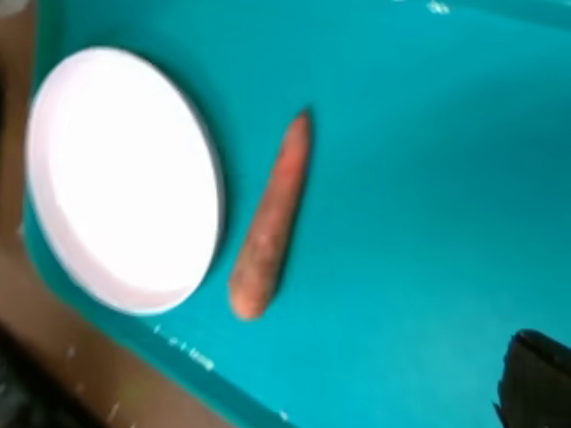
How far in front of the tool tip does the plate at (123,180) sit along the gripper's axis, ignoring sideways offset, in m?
Roughly 0.289 m

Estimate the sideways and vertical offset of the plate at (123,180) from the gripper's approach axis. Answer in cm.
Left 7.9 cm, down 11.7 cm

